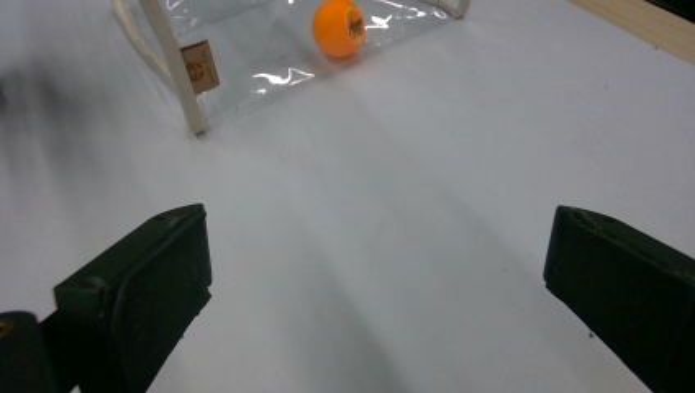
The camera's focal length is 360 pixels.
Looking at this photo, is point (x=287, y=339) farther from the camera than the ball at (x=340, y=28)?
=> no
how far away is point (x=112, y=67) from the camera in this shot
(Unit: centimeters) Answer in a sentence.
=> From the viewpoint of this photo, point (x=112, y=67) is 28.8 cm away.
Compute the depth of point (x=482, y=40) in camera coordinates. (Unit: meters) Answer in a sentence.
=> From where the picture was taken, point (x=482, y=40) is about 0.292 m away.
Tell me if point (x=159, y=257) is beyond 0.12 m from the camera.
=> no
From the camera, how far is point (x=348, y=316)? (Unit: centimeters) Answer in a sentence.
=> Measured from the camera, point (x=348, y=316) is 17.6 cm away.
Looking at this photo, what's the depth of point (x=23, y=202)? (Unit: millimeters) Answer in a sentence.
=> The camera is separated from point (x=23, y=202) by 218 mm.
